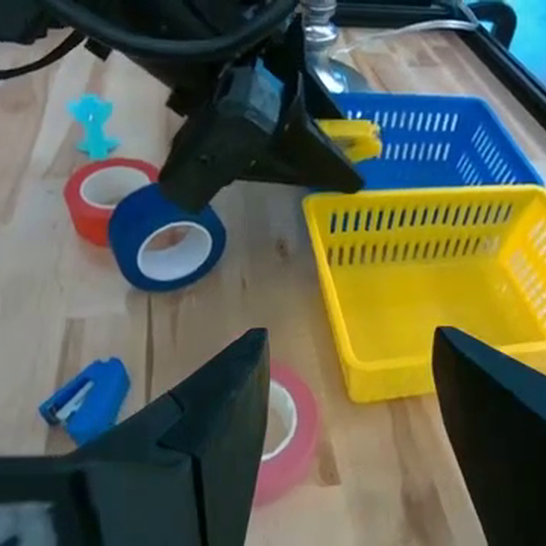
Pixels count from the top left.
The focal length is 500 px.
Query: With col = int(2 * x / width), which index would the blue tape roll @ [164, 270] get, column 1 or column 0?
[a] column 1 [b] column 0
Result: [b] column 0
Query: Would telling the robot to swing its gripper leftward in the camera frame send it away from it or toward it, with respect to the blue tape roll @ [164, 270]?
[a] toward it [b] away from it
Result: [a] toward it
Query: Tracing a straight line with your finger from the pink tape roll @ [282, 470] toward the red roll @ [103, 181], do you move left or right?
[a] left [b] right
Result: [a] left
Query: In an unaltered print of this photo, which half, left or right, should you tell a friend to check for the red roll @ [103, 181]?
[a] right [b] left
Result: [b] left
